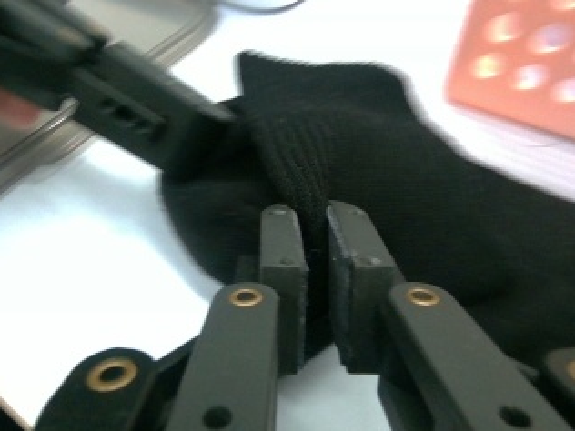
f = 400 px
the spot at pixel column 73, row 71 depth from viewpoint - 9.3 cm.
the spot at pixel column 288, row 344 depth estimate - 7.4 cm.
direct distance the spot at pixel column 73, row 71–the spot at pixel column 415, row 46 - 16.9 cm.
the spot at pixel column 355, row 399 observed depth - 10.4 cm.
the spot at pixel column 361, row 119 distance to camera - 10.6 cm.
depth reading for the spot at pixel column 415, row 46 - 20.4 cm.
